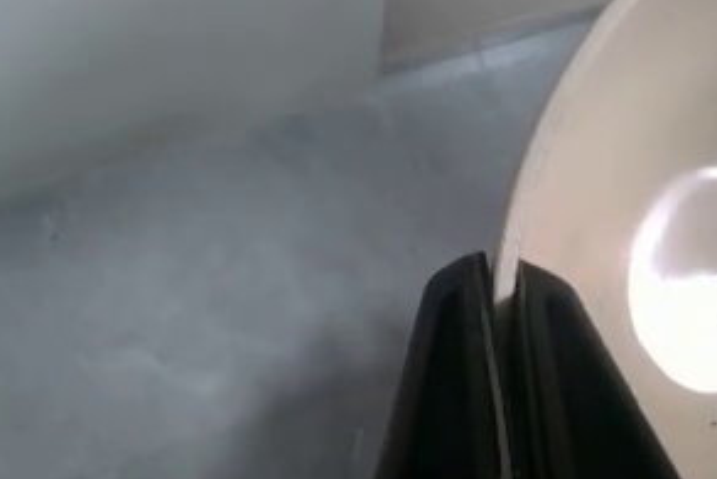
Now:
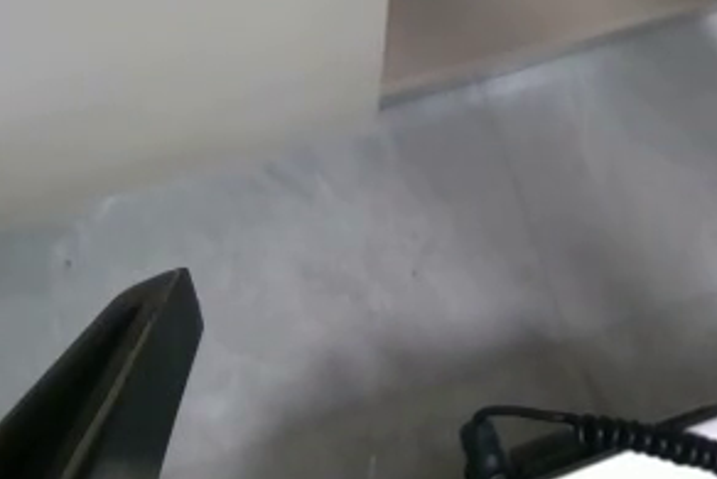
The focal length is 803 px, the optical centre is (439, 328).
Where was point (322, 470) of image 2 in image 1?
[316, 448]
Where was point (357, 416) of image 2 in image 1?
[351, 394]
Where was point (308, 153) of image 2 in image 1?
[301, 125]
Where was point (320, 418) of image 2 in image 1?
[314, 396]
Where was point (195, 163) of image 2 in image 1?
[187, 135]
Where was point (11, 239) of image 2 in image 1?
out of view
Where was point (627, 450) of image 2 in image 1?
hidden
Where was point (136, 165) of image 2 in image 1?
[126, 138]
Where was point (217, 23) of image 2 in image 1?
out of view
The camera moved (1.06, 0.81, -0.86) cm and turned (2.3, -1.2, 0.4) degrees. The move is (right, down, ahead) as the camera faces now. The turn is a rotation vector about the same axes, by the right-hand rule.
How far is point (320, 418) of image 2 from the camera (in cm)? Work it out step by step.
Same point in image 1: (314, 396)
Lens distortion: small
Without the rotation = (314, 396) rotated by (-2.3, 1.2, -0.4) degrees = (331, 429)
Disparity in x = 331 - 320 = 11 px
Pixels from centre = 331 - 439 = -108 px
Depth = (focal length · move right - pixels from centre · move ahead) / disparity = (803 · 1.06 - (-108) · (-0.86)) / 11 = (851.18 - 92.88) / 11 = 758.3 / 11 = 68.9 cm
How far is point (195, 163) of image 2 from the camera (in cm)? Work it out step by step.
Same point in image 1: (187, 135)
Lens distortion: small
Without the rotation = (187, 135) rotated by (-2.3, 1.2, -0.4) degrees = (206, 172)
Disparity in x = 206 - 195 = 11 px
Pixels from centre = 206 - 439 = -233 px
Depth = (focal length · move right - pixels from centre · move ahead) / disparity = (803 · 1.06 - (-233) · (-0.86)) / 11 = (851.18 - 200.38) / 11 = 650.8 / 11 = 59.2 cm
